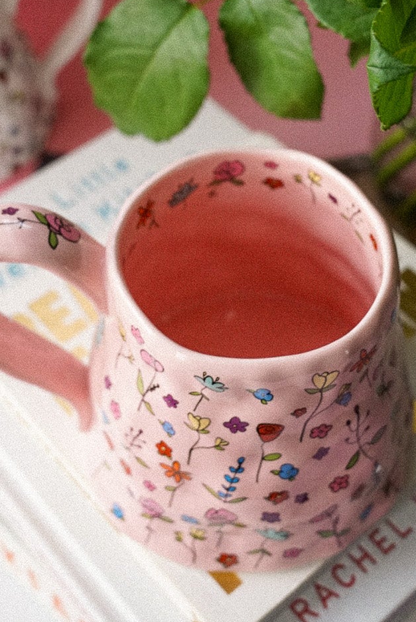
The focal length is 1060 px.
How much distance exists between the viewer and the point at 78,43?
65cm

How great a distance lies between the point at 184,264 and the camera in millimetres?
446

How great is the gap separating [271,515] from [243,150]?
132 mm

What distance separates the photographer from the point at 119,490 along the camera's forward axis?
0.42m

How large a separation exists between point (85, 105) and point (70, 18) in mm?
59

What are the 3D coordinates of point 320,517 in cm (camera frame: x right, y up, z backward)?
(4, -7, -40)

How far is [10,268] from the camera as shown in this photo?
53 centimetres

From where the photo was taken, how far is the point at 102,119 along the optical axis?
2.26ft

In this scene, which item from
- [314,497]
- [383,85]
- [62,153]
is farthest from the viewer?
[62,153]

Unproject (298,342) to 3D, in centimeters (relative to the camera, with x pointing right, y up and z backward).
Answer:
(4, -1, -46)

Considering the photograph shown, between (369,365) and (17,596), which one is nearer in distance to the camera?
(369,365)

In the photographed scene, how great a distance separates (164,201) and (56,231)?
2.2 inches

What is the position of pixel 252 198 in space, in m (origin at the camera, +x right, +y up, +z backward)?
(0.02, 0.04, -0.42)

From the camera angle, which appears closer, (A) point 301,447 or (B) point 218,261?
(A) point 301,447

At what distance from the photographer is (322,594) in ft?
1.43

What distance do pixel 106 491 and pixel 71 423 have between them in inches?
1.6

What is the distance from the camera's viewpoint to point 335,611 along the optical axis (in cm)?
43

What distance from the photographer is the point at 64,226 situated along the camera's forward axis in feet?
1.20

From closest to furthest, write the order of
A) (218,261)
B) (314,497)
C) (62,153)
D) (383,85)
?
1. (383,85)
2. (314,497)
3. (218,261)
4. (62,153)

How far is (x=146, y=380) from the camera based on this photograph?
36cm

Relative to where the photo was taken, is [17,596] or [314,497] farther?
[17,596]

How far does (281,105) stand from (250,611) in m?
0.20

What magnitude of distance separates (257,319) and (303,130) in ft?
0.78
